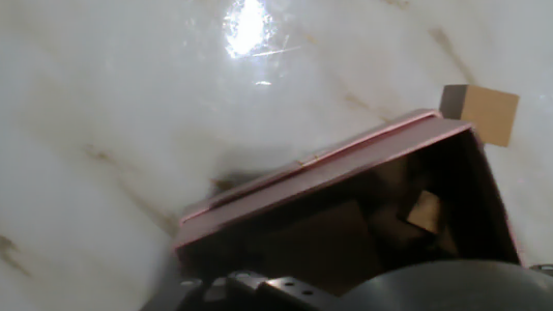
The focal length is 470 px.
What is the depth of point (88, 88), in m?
0.271
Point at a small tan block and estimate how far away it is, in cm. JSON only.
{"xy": [472, 104], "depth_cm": 25.5}
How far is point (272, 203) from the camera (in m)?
0.211
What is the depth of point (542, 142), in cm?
28.8
